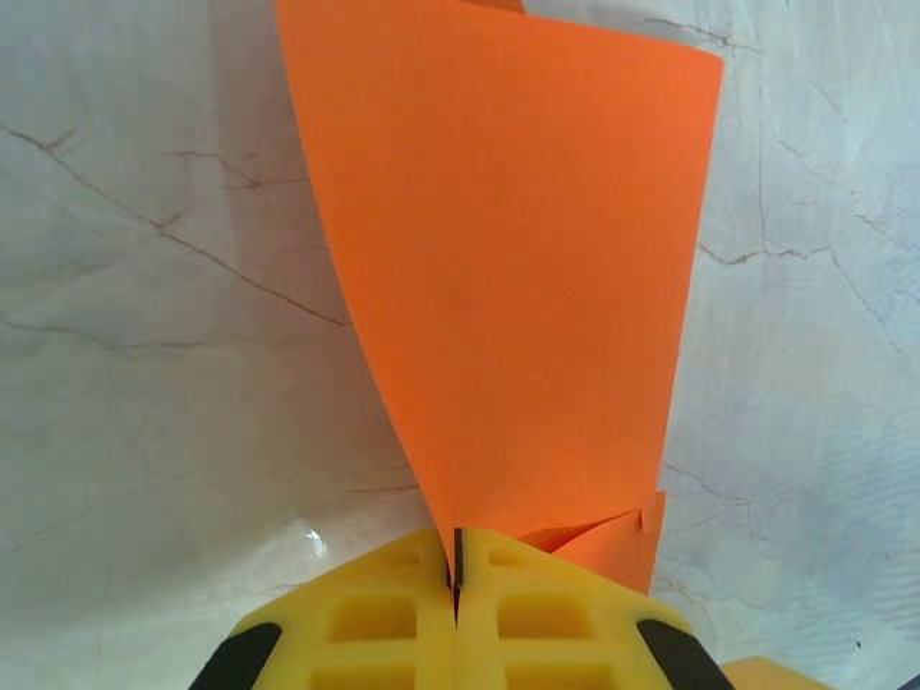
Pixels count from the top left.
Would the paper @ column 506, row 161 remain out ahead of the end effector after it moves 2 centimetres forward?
Yep.
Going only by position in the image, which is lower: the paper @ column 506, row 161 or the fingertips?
The fingertips.
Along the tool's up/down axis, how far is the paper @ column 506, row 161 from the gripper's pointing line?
5.8 centimetres up.
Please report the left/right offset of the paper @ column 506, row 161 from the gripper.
0.9 centimetres right.
